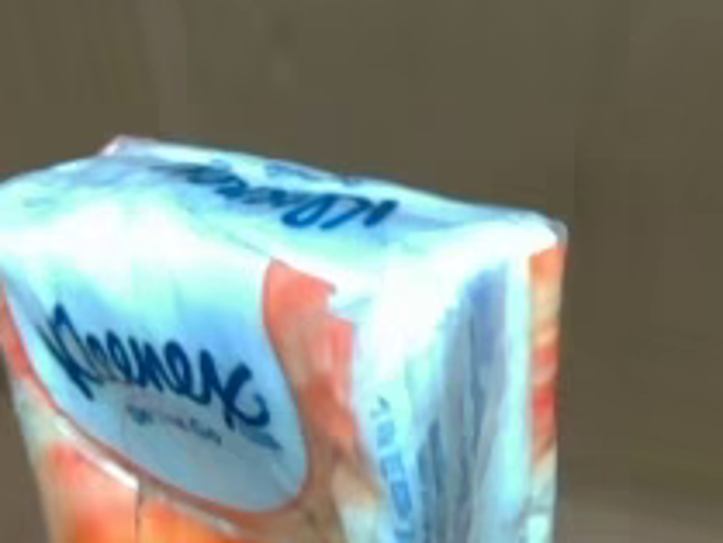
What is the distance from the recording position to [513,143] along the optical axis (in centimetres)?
35.2

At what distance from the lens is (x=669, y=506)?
0.49 meters

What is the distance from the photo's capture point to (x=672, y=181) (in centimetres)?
34.8

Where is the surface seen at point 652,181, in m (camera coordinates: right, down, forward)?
(0.092, -0.028, 0.351)

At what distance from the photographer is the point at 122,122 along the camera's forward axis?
384mm

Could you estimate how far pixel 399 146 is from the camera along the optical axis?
1.195ft

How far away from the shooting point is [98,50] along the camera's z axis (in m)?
0.36

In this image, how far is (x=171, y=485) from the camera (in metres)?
0.10

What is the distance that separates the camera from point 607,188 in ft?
1.17

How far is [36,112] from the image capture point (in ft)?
1.28
